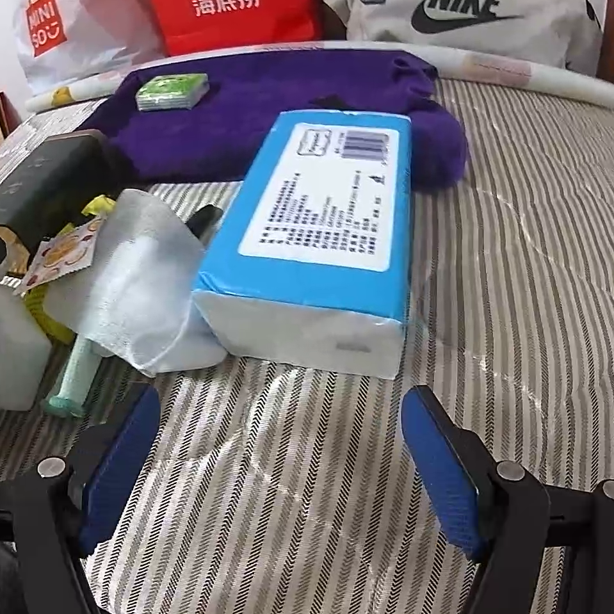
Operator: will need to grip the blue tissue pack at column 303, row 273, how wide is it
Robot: 87 mm
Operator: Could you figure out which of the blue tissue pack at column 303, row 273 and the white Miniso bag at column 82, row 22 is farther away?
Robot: the white Miniso bag
